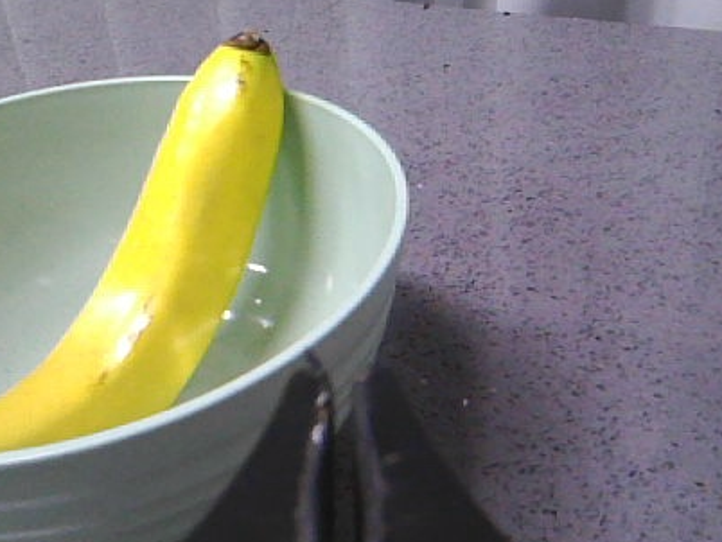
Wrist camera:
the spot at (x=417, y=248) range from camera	39.9 centimetres.
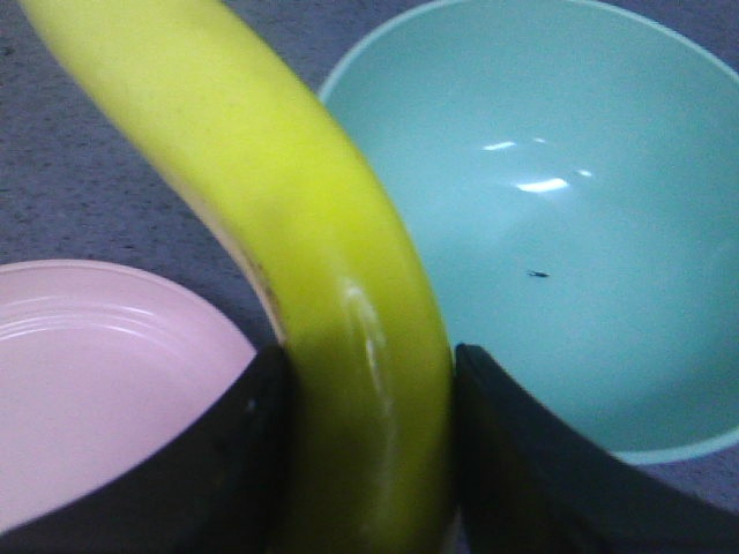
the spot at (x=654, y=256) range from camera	27.0 centimetres.
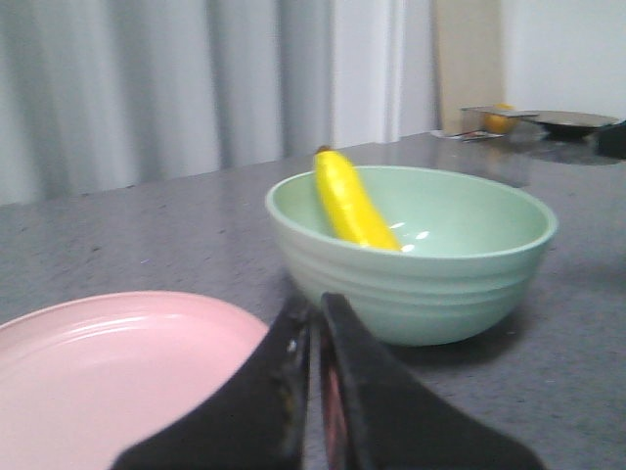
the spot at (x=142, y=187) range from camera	63.6 centimetres.
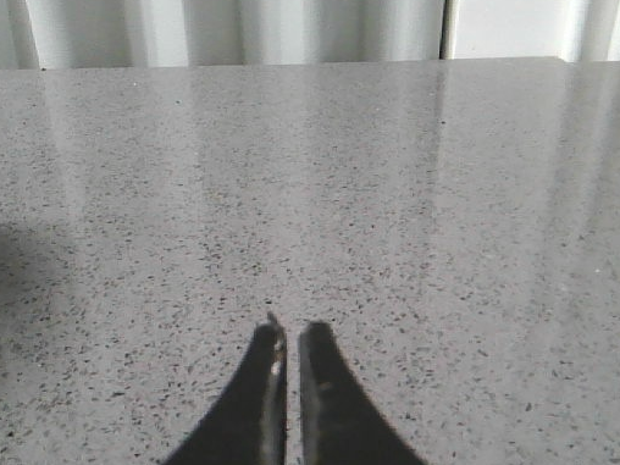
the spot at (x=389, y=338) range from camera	24.3 centimetres.
